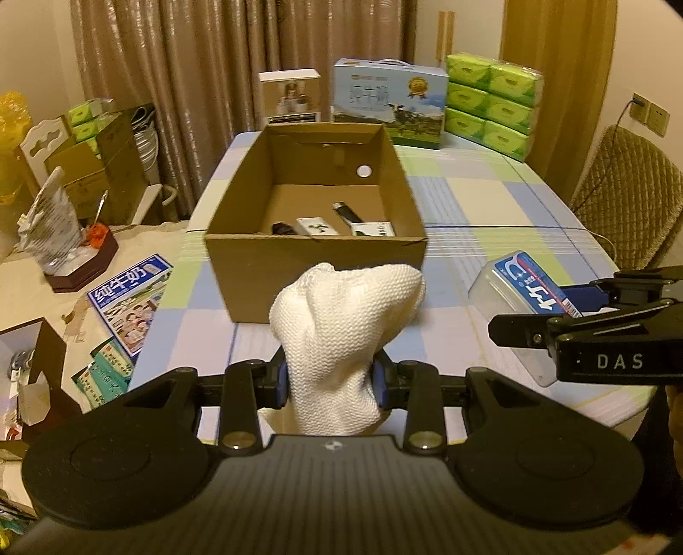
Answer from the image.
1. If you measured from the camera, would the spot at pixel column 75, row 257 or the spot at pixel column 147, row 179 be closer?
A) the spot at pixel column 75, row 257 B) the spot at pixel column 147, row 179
A
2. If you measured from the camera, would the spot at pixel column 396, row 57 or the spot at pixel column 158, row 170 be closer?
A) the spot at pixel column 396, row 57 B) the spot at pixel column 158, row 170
A
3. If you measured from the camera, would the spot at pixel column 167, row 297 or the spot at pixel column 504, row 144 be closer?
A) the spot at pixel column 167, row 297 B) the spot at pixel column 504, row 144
A
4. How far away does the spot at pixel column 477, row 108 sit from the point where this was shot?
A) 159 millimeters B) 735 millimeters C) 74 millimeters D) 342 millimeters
B
